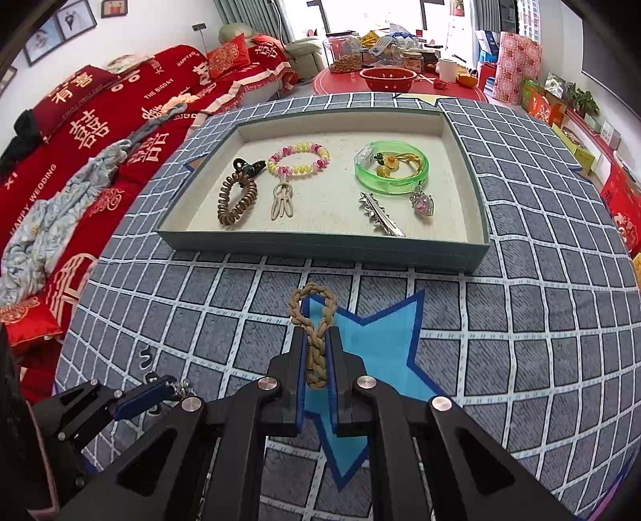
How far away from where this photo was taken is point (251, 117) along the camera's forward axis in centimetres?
41.6

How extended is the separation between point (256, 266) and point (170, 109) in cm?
141.1

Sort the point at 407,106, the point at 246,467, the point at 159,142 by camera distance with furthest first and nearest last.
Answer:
1. the point at 159,142
2. the point at 407,106
3. the point at 246,467

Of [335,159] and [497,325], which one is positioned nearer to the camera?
[497,325]

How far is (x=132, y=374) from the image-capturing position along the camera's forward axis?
6.44 inches

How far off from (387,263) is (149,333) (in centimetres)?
21.9

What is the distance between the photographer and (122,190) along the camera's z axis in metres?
0.69

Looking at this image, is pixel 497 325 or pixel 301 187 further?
pixel 301 187

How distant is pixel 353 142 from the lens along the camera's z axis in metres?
0.27

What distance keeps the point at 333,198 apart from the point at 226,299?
0.425 feet

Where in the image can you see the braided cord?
(314,321)

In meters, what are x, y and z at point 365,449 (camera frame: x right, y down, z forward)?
(0.028, 0.110, 0.112)

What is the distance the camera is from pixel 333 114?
28.0cm

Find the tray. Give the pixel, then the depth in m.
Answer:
[320,247], 0.173 m

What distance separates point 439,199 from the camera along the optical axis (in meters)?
0.20

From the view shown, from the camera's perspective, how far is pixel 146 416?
0.14 metres

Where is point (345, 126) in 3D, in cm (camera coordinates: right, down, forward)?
(3.3, -17.6, 28.7)

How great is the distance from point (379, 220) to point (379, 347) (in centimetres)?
9.8

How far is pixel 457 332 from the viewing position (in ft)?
0.46
